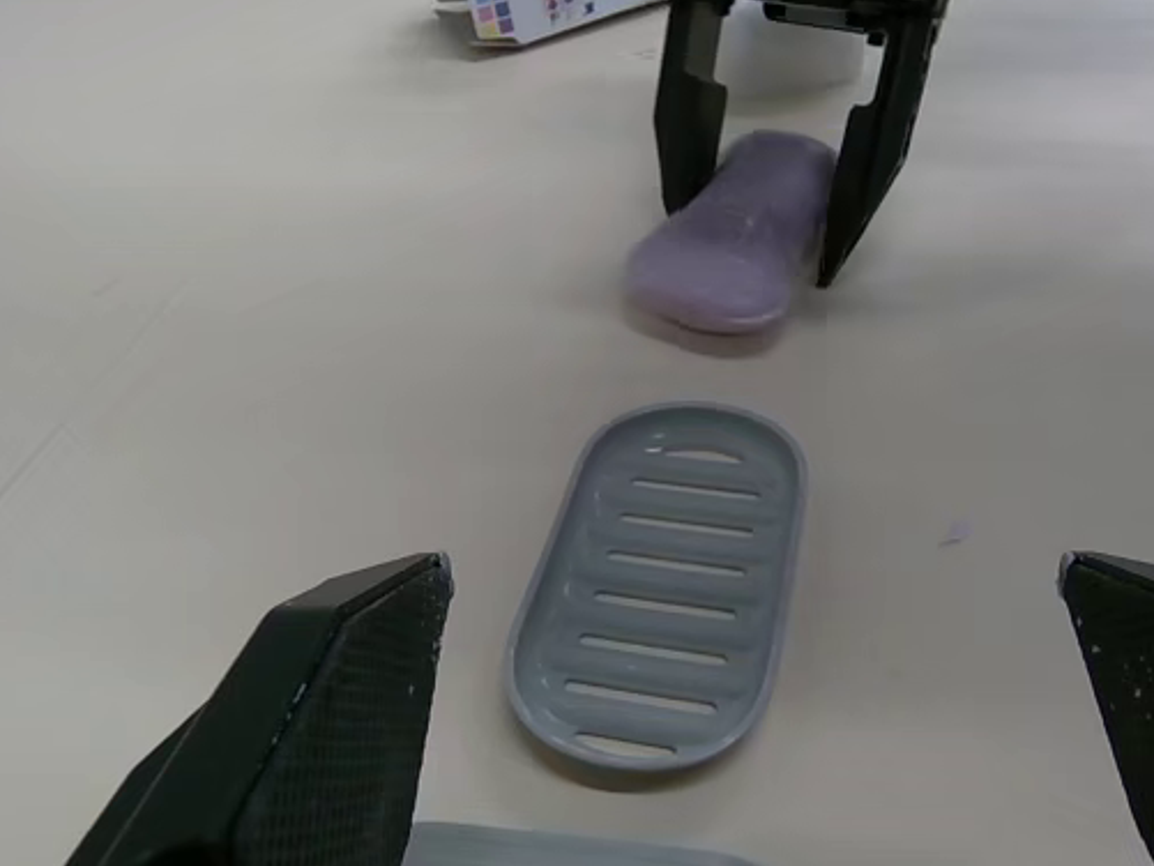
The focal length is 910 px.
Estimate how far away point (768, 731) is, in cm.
18.3
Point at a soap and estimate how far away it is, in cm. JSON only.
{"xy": [735, 238], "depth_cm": 26.4}
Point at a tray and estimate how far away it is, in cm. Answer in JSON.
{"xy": [659, 586], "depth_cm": 20.2}
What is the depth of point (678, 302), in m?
0.26
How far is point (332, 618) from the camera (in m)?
0.07
